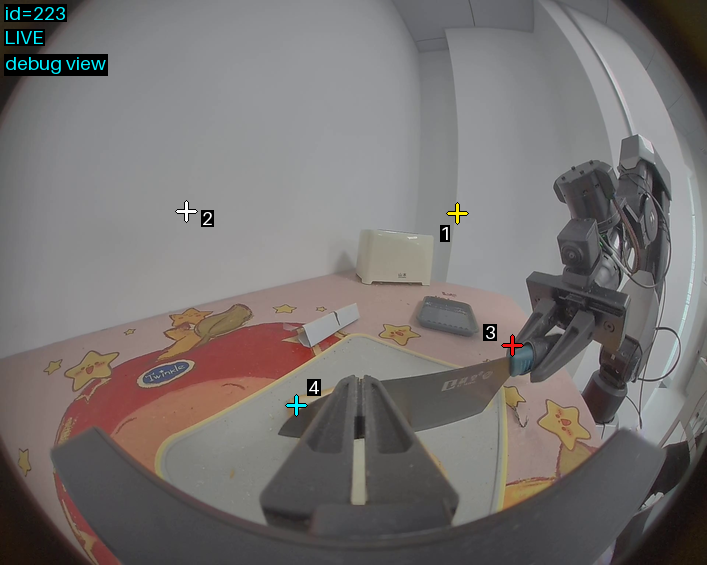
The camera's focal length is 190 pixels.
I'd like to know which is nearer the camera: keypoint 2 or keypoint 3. keypoint 3
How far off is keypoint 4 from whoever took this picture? 13.3 cm
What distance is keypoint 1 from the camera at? 117.2 cm
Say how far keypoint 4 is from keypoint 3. 18.5 cm
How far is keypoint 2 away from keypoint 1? 139.3 cm
